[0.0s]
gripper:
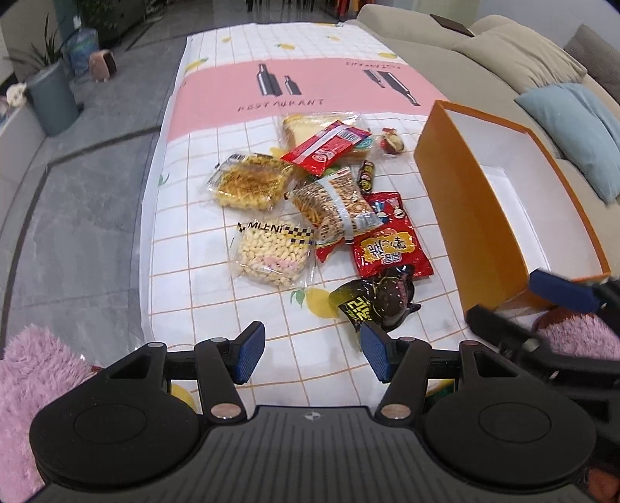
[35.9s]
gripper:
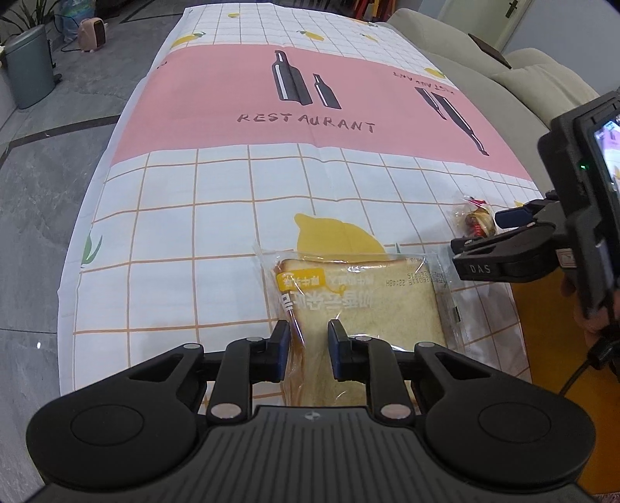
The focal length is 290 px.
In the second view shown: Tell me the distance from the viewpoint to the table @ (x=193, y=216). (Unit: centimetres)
21.0 cm, roughly.

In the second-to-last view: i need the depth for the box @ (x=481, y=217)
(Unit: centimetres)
It's 28.3 cm away.

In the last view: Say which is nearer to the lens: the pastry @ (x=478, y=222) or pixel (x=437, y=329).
Pixel (x=437, y=329) is closer to the camera.

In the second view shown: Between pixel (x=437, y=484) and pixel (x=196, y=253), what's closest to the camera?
pixel (x=437, y=484)

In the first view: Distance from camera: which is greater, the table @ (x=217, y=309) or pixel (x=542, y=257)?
Pixel (x=542, y=257), by depth.

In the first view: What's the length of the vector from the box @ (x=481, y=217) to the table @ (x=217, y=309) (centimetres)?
It comes to 30.7 cm.

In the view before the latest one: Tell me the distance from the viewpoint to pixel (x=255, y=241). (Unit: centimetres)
It's 31.3 cm away.

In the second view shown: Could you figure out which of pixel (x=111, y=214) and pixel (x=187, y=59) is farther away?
Probably pixel (x=187, y=59).

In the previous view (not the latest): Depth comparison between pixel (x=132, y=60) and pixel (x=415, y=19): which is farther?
It's pixel (x=132, y=60).

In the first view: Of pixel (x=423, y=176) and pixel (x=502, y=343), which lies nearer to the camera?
Pixel (x=502, y=343), by the look of it.

